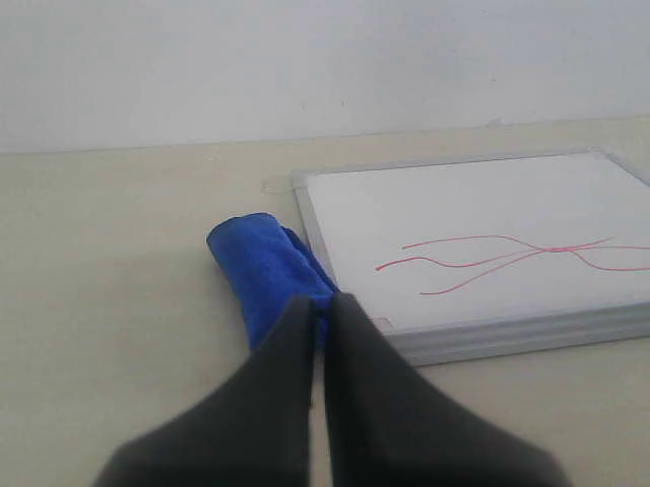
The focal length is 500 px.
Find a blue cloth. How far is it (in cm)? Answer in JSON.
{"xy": [267, 273], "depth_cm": 37.6}
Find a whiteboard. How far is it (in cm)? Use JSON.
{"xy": [476, 218], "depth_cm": 51.1}
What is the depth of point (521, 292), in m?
0.414
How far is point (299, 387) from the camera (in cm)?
7.5
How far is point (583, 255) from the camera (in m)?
0.458
